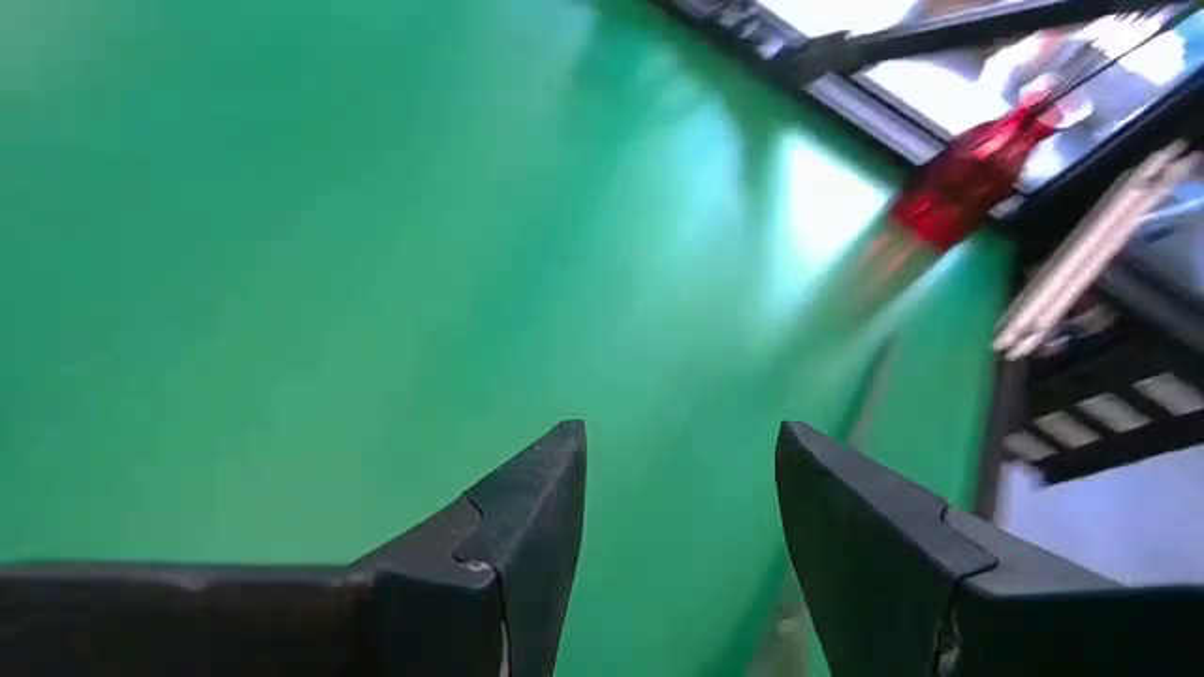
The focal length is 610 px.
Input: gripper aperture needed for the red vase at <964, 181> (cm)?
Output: 5 centimeters
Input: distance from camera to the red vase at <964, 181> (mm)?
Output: 418 millimeters
